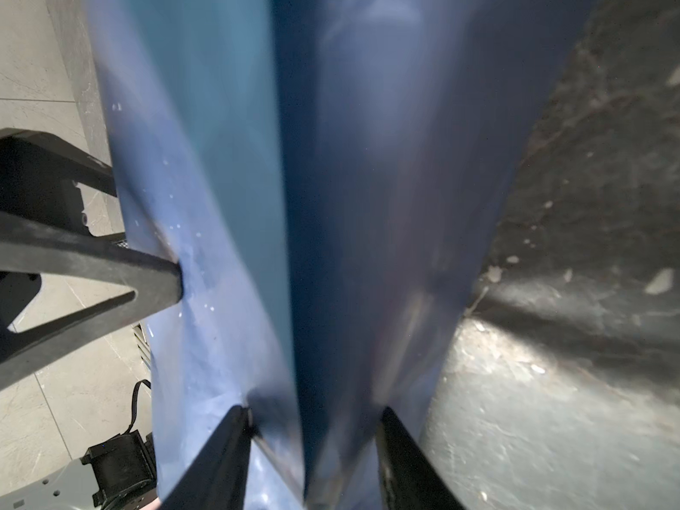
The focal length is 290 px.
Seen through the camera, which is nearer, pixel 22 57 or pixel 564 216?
pixel 564 216

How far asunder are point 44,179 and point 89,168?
0.02 meters

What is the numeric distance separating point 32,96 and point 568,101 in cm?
71.8

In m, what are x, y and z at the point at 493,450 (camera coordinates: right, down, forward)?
(0.062, 0.075, 0.125)

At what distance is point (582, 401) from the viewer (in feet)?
0.33

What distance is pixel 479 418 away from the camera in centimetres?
12.5

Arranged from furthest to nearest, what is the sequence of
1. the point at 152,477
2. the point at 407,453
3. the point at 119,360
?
the point at 119,360, the point at 152,477, the point at 407,453

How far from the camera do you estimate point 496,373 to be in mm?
115

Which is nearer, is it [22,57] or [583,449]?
[583,449]

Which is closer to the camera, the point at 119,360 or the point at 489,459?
the point at 489,459

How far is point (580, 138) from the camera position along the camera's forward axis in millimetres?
83

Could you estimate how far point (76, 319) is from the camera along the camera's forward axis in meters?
0.10

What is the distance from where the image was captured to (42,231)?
81 millimetres

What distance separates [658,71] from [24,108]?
732mm

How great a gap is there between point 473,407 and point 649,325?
6.3 centimetres

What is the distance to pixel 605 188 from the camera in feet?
0.27

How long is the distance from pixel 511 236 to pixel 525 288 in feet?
0.06

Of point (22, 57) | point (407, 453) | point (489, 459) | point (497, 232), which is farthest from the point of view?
point (22, 57)

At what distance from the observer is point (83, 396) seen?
56.4cm

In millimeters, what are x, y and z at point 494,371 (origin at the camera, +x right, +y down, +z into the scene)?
(58, 41, 115)

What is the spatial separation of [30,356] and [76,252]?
0.133 feet

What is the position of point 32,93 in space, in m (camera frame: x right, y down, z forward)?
(-0.521, -0.256, 0.443)

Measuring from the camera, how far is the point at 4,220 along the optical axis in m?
0.08
